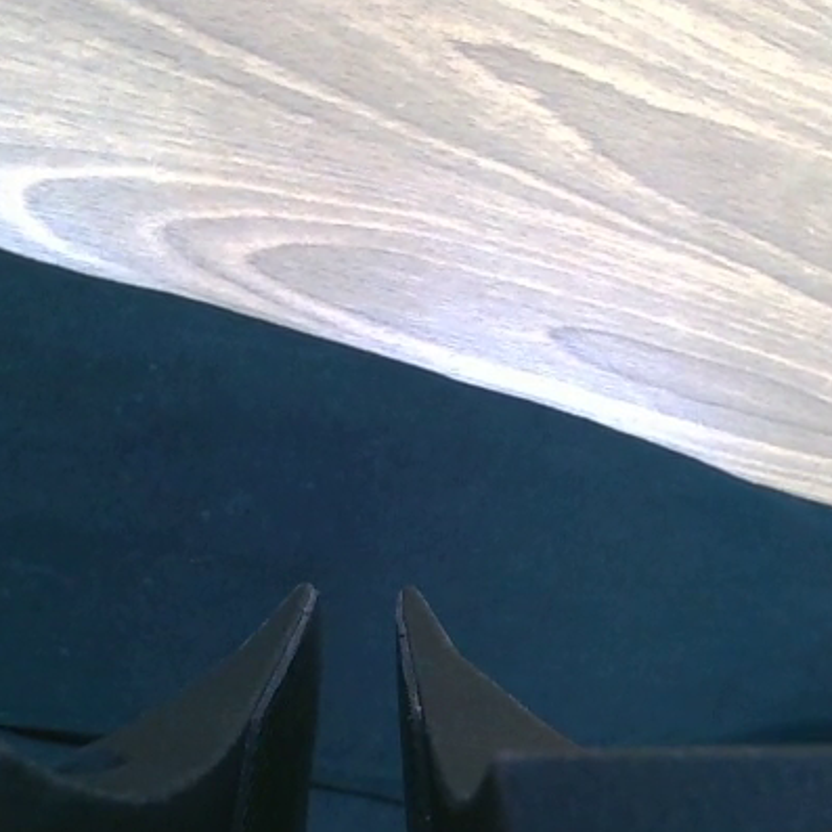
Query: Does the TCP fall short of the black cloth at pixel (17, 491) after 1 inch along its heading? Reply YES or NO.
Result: YES.
